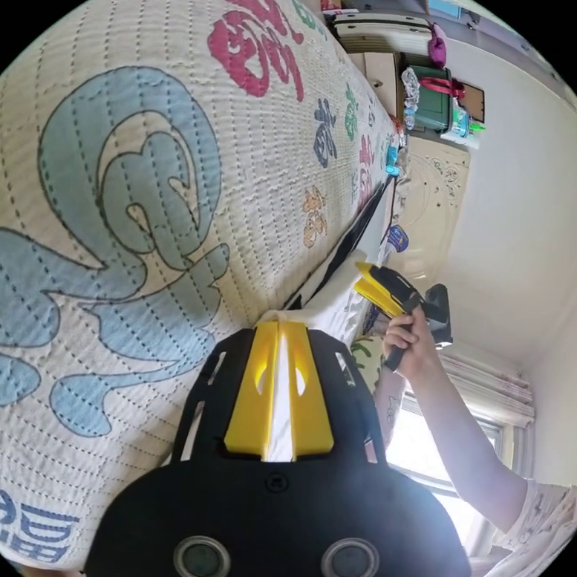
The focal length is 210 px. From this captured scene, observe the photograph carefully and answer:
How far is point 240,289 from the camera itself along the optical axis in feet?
0.445

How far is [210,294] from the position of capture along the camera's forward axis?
0.114m

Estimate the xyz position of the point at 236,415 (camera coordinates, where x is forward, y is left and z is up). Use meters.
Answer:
(0.063, 0.018, -0.044)

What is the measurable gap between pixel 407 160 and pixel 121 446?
1.589 meters

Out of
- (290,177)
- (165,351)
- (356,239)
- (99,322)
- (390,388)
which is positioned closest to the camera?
(99,322)

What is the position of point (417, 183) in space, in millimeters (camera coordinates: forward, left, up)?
(1341, -973, 827)

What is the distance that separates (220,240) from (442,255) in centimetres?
212.8

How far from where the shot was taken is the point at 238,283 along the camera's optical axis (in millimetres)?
133

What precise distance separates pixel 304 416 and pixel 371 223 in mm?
601

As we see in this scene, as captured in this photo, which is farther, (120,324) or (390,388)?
(390,388)

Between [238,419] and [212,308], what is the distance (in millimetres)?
70

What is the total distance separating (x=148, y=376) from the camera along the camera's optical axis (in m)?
0.085

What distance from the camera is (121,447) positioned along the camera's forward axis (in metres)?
0.069

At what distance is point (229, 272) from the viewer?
0.124 meters

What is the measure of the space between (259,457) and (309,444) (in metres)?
0.017

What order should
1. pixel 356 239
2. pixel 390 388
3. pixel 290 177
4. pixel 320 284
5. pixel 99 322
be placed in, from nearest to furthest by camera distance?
1. pixel 99 322
2. pixel 290 177
3. pixel 320 284
4. pixel 356 239
5. pixel 390 388

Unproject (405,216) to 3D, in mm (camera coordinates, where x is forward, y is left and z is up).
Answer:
(1555, -956, 620)

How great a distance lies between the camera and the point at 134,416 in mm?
78

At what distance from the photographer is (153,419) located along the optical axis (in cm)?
8.9

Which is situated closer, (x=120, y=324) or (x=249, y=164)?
(x=120, y=324)

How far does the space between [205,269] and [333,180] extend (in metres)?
0.204

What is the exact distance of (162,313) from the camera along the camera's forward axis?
0.088m
